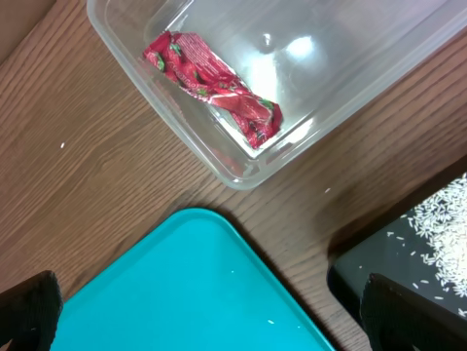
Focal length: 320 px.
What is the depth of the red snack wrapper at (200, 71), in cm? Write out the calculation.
Physical size ≈ 13.2 cm
Endpoints: (159, 36), (274, 134)
Apparent size = √((274 − 159)² + (134 − 36)²) = 151 px
Depth = focal length × physical size ÷ apparent size = 320 × 13.2 ÷ 151 = 28.0 cm
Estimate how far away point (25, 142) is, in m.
0.38
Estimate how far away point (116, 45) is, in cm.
22.5
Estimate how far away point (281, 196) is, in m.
0.32
